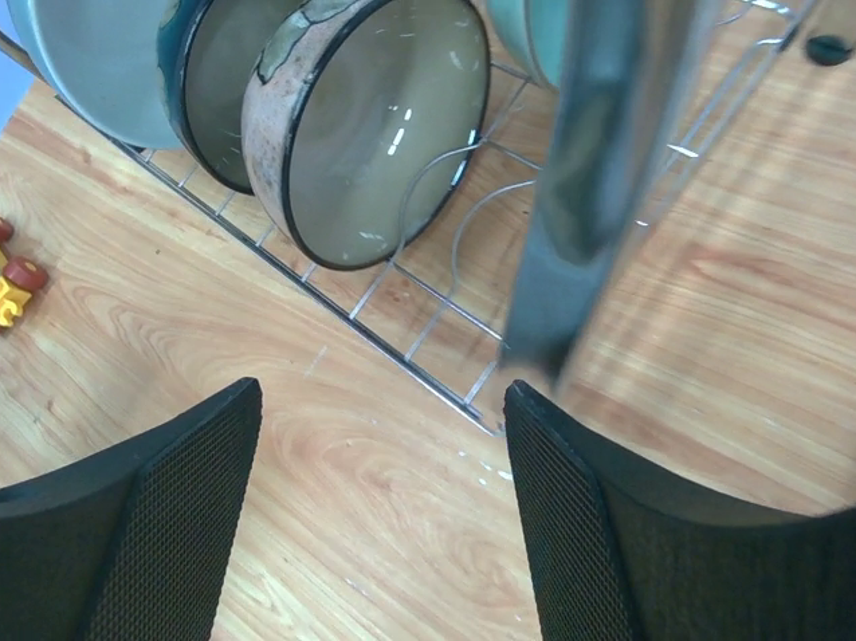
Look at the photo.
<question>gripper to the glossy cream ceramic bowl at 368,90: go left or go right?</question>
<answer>Hmm, left.</answer>
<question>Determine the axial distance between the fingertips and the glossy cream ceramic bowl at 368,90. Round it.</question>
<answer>It's 7 in.</answer>
